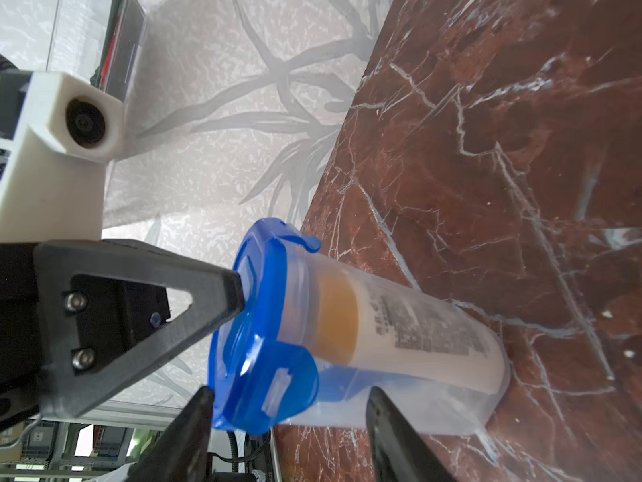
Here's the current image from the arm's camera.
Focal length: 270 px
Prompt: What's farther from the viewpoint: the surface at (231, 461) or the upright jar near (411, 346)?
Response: The surface at (231, 461)

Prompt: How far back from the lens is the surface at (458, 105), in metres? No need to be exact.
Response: 0.25m

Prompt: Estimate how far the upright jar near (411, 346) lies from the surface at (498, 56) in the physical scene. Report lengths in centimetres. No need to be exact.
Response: 22cm

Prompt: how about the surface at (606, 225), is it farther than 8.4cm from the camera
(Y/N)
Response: Y

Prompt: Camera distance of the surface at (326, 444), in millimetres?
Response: 268mm

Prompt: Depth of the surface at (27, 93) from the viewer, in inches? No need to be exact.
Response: 4in

